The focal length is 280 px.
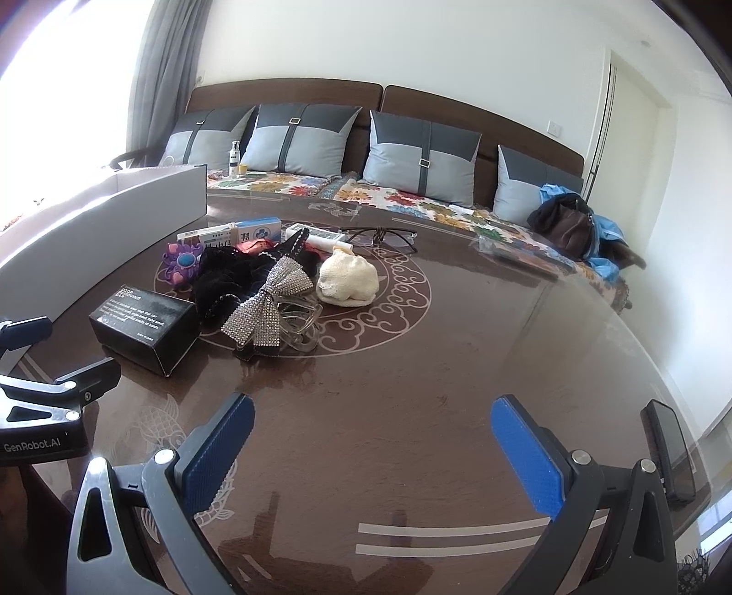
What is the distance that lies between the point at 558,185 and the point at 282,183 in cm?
141.0

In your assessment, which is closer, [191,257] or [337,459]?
[337,459]

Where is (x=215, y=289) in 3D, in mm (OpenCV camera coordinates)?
(-130, -20, 211)

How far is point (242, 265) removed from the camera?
0.262 metres

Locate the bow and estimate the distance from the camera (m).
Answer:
(258,304), 0.194 m

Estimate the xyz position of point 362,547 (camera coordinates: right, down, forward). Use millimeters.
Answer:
(-5, 127, 114)

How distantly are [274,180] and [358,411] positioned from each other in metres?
1.151

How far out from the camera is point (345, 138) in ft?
4.014

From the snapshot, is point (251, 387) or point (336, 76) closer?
point (251, 387)

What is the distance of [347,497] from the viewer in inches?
5.47

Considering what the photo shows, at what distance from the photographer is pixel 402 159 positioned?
1.182m

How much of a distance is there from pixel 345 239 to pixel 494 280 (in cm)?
24.8

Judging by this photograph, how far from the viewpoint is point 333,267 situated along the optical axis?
0.274 metres

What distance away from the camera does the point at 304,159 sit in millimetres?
1185

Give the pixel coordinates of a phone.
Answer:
[671,457]

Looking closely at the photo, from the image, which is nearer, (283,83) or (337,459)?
(337,459)

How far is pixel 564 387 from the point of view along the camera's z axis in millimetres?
245

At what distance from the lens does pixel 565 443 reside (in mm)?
185

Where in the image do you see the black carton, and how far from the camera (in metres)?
[142, 325], 0.165 metres

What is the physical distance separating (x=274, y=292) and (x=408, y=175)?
1.209 meters
